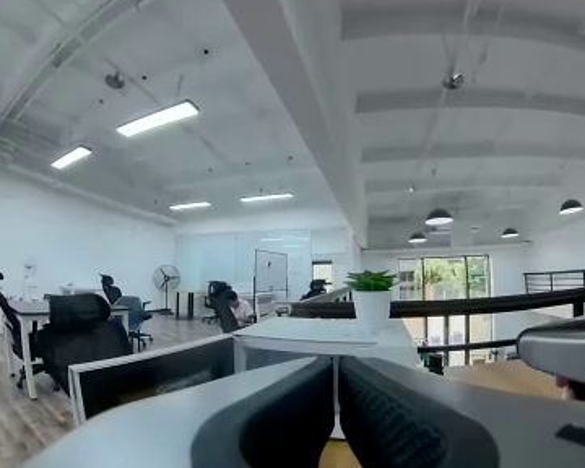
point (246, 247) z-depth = 677 cm
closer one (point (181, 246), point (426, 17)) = point (426, 17)
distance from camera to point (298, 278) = 636 cm
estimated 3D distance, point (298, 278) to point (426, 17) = 584 cm
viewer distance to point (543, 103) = 261 cm
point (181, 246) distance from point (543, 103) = 915 cm
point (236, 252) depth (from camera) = 678 cm
